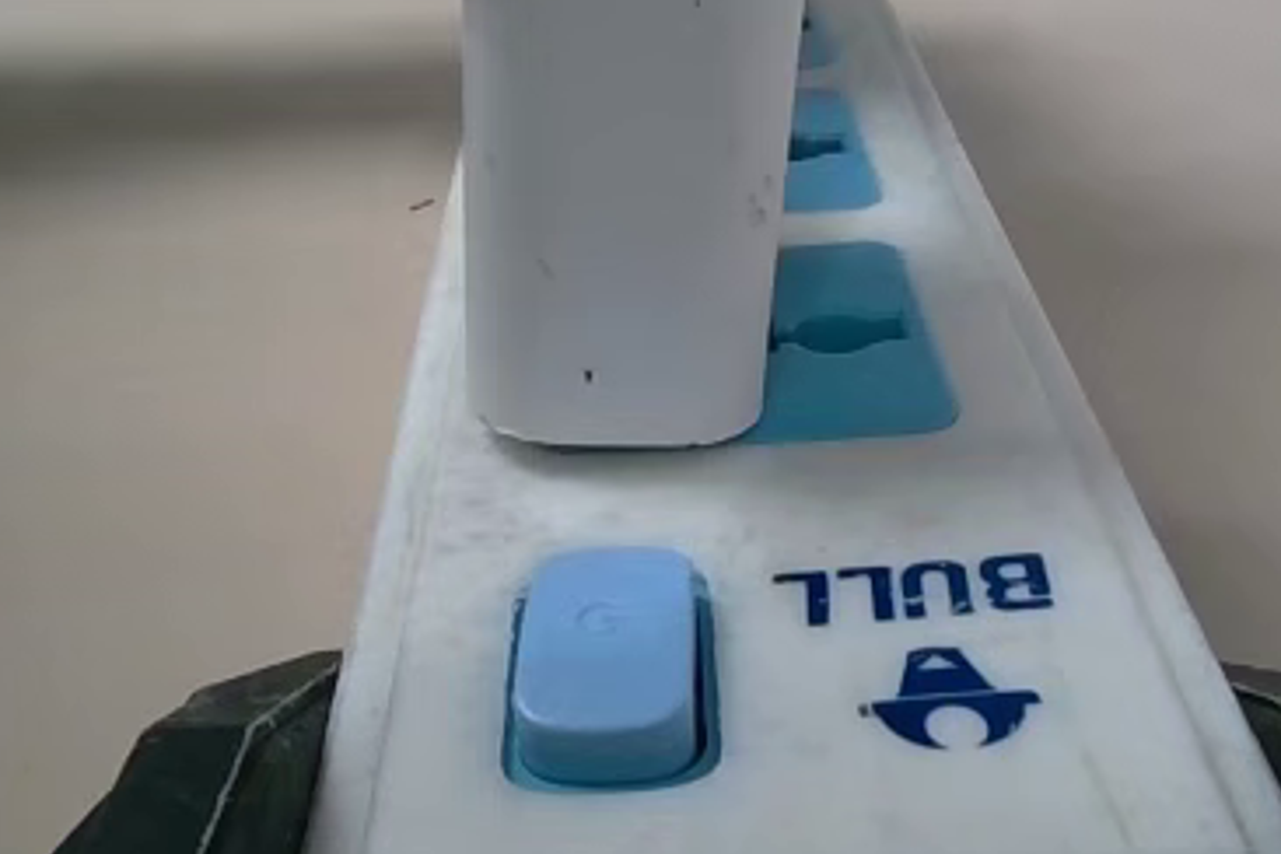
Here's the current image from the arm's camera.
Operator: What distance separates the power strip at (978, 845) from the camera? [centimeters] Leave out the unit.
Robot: 7.2
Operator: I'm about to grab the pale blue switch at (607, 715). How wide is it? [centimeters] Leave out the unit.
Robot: 1.0
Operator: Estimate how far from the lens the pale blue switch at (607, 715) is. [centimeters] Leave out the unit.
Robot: 7.5
